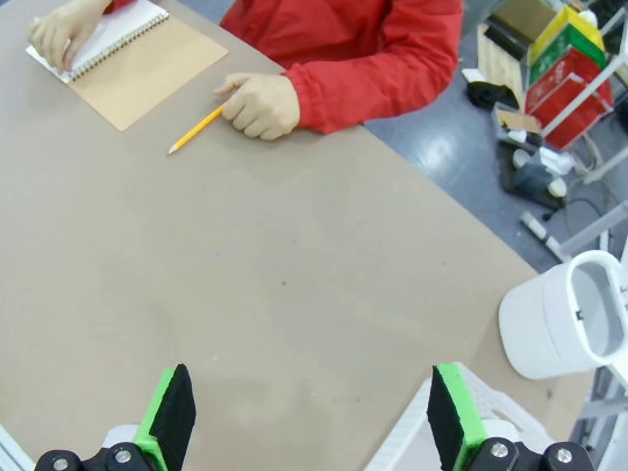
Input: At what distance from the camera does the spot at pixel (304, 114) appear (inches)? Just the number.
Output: 20.6
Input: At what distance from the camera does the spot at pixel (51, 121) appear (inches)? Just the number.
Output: 19.2
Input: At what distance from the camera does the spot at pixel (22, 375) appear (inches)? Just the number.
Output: 14.3
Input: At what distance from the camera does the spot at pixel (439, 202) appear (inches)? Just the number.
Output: 22.3
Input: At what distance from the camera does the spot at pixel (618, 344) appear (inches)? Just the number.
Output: 16.2
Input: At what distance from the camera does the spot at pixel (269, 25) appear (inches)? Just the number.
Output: 25.6
